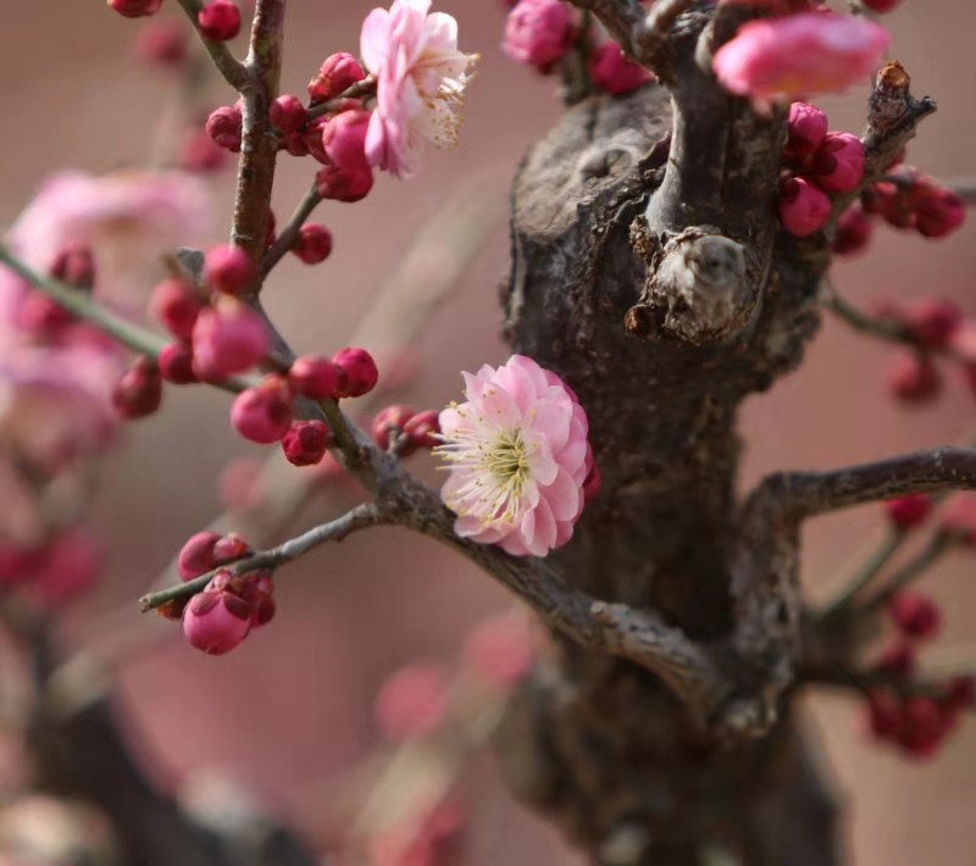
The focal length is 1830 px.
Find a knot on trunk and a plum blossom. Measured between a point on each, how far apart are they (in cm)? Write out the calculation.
Knot on trunk: pixel (694, 290), depth ≈ 22.0 cm
Plum blossom: pixel (516, 458), depth ≈ 24.3 cm
Gap across the image ≈ 2.9 cm
Depth gap = 24.3 − 22.0 = 2.3 cm
Straight-line distance = √(gap across the image² + depth gap²) = √(2.9² + 2.3²) = 3.7 cm
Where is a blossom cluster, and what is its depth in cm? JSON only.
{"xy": [815, 170], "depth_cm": 23.4}
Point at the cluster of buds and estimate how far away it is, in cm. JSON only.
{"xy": [316, 138], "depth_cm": 23.0}
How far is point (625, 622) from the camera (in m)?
0.253
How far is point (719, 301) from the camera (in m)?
0.220
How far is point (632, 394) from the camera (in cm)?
25.6
